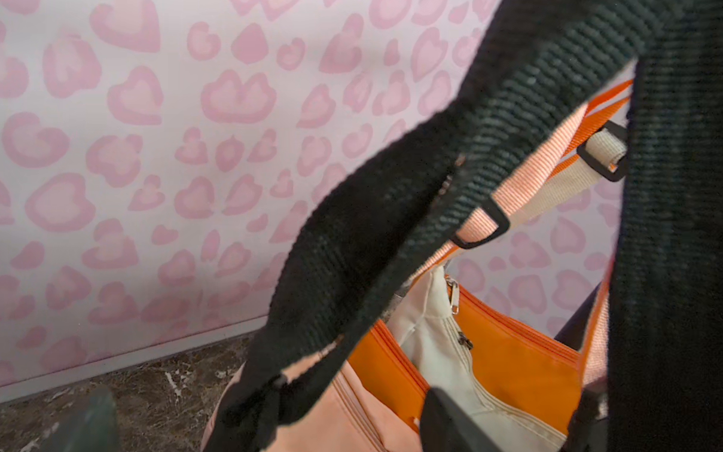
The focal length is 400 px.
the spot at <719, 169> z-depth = 9.6 centimeters
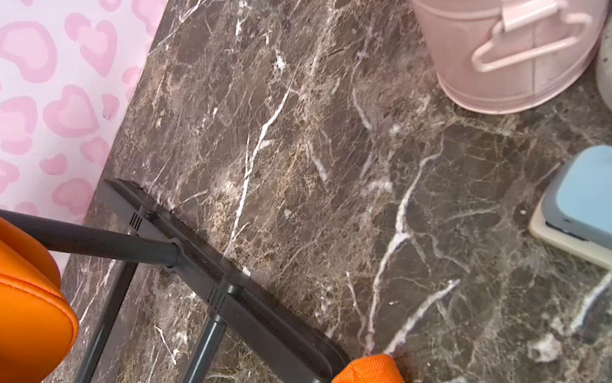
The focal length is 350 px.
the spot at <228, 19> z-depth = 44.3 centimeters
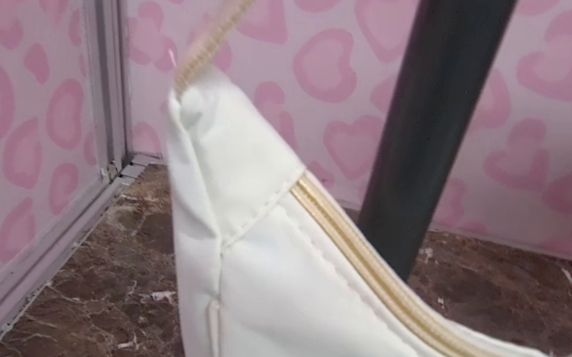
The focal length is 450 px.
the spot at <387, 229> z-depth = 13.9 centimeters
